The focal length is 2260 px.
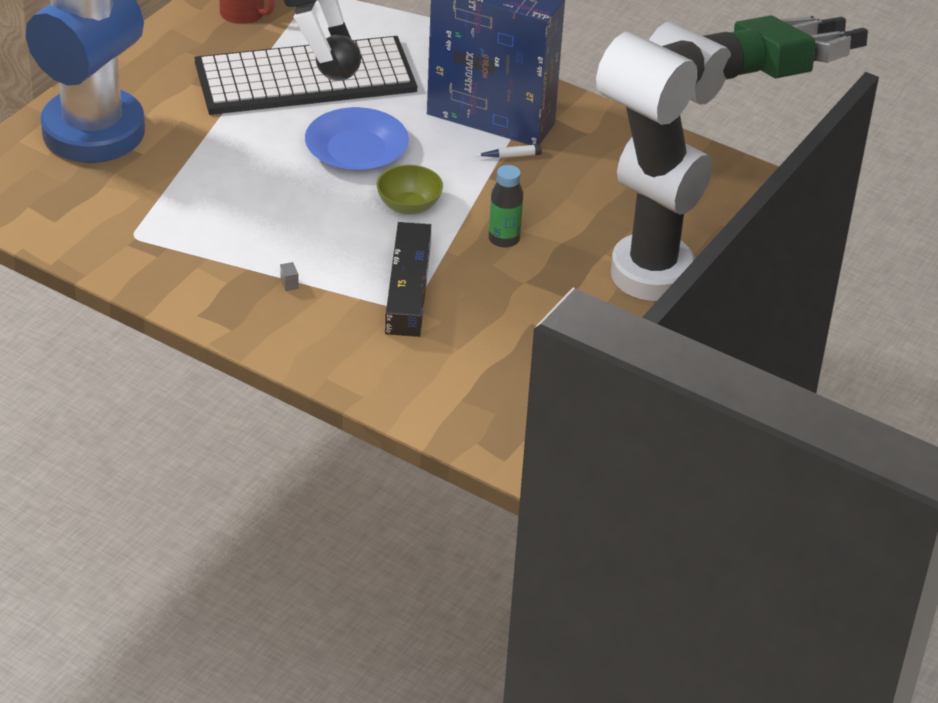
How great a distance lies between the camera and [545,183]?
3099mm

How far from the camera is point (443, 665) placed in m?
3.401

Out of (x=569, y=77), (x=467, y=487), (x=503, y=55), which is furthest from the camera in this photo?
(x=569, y=77)

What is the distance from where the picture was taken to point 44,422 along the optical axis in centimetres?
375.3

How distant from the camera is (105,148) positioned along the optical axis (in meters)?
3.075

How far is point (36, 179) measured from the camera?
3058 mm

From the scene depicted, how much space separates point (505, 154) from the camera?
312.7 centimetres

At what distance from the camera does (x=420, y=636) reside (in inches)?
135.45

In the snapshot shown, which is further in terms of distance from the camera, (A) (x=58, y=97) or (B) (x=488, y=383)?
(A) (x=58, y=97)

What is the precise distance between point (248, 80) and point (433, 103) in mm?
270

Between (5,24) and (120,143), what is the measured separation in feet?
3.531

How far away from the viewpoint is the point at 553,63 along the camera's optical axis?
3104mm

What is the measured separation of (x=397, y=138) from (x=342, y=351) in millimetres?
434

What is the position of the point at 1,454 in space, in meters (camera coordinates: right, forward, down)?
(-0.763, 3.693, 0.168)

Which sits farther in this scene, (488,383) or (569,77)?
(569,77)

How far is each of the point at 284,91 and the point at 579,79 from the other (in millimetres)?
1444

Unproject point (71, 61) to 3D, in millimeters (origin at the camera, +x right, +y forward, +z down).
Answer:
(-524, 2983, -383)
